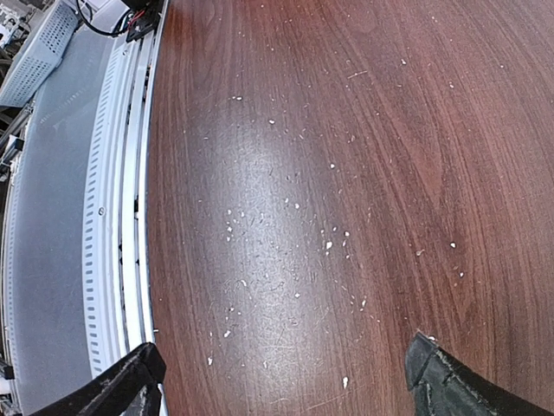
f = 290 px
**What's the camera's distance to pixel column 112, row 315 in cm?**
27.8cm

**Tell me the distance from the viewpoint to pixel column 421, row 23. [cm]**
22.4cm

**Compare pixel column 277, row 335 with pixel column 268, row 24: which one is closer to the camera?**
Pixel column 277, row 335

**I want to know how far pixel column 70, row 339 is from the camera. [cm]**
30.4cm

